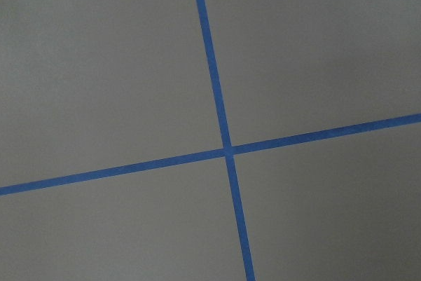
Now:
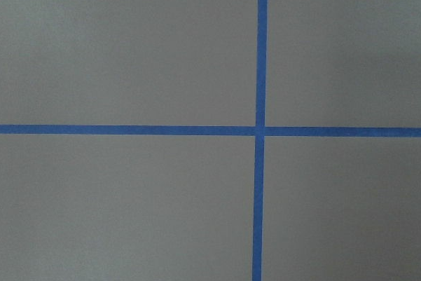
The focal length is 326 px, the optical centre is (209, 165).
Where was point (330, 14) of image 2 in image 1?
[270, 36]
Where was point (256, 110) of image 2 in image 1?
[221, 133]
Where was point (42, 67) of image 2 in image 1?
[29, 131]
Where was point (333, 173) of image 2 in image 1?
[302, 177]
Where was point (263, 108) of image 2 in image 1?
[227, 131]
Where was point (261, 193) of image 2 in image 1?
[240, 206]
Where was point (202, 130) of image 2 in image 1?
[177, 160]
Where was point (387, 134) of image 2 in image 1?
[344, 133]
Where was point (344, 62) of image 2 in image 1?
[291, 75]
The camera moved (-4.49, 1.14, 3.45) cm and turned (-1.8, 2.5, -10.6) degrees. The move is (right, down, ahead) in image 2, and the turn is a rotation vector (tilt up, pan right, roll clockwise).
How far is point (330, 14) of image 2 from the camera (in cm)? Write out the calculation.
Same point in image 1: (270, 36)
Lens distortion: small
With the camera's turn undone = (270, 36) rotated by (1.8, -2.5, 10.6) degrees = (280, 37)
Parallax in x = 280 - 330 = -50 px
Pixels from centre = 280 - 209 = 71 px
Depth = (focal length * move right - pixels from centre * move ahead) / parallax = (326 * (-4.49) - 71 * 3.45) / (-50) = (-1463.74 - 244.95) / (-50) = -1708.69 / (-50) = 34.2 cm
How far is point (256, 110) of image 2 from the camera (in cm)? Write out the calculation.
Same point in image 1: (221, 133)
Lens distortion: small
With the camera's turn undone = (221, 133) rotated by (1.8, -2.5, 10.6) degrees = (214, 124)
Parallax in x = 214 - 256 = -42 px
Pixels from centre = 214 - 209 = 5 px
Depth = (focal length * move right - pixels from centre * move ahead) / parallax = (326 * (-4.49) - 5 * 3.45) / (-42) = (-1463.74 - 17.25) / (-42) = -1480.99 / (-42) = 35.3 cm
